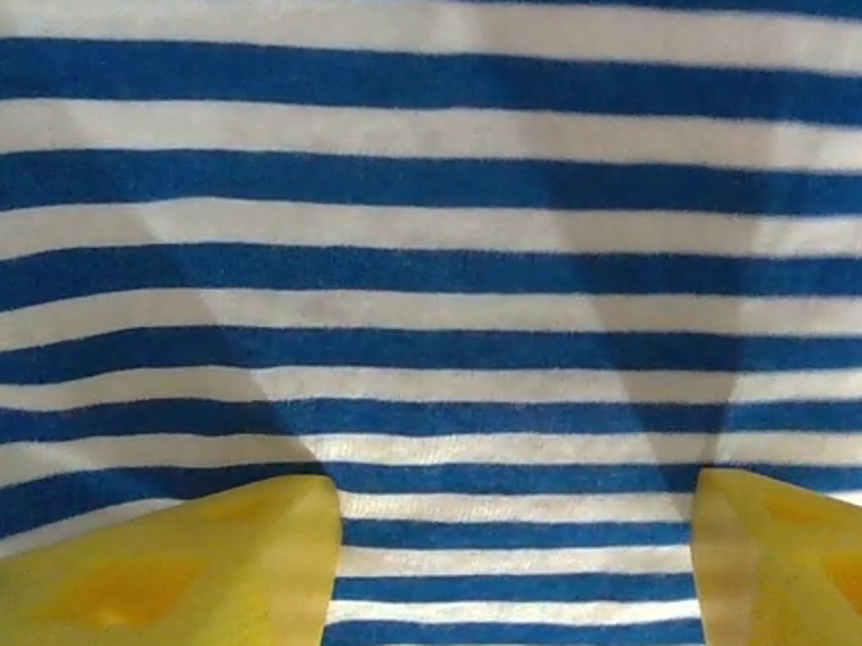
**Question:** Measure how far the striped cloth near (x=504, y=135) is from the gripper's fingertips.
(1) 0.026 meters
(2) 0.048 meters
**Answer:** 2

